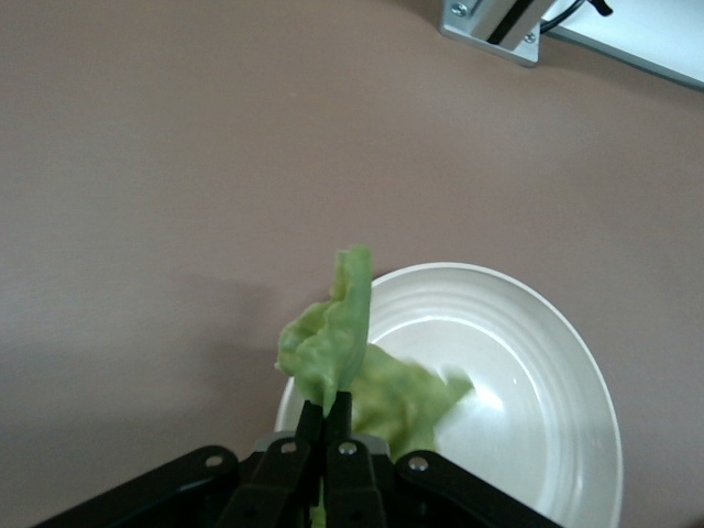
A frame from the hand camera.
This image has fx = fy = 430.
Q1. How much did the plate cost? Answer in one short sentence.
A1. I can't tell the plate's price from a photo.

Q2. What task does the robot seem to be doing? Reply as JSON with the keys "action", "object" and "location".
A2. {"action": "picking up or placing", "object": "green leafy piece, likely lettuce", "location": "at a white plate"}

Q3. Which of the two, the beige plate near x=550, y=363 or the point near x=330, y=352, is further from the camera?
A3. the beige plate

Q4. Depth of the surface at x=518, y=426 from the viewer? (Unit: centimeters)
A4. 25.0 centimeters

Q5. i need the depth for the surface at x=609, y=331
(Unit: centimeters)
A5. 29.1 centimeters

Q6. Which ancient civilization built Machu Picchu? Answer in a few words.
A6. The Inca

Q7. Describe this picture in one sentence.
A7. A black gripper holds a leafy green piece that looks like lettuce over a round white plate on a plain brownish surface.

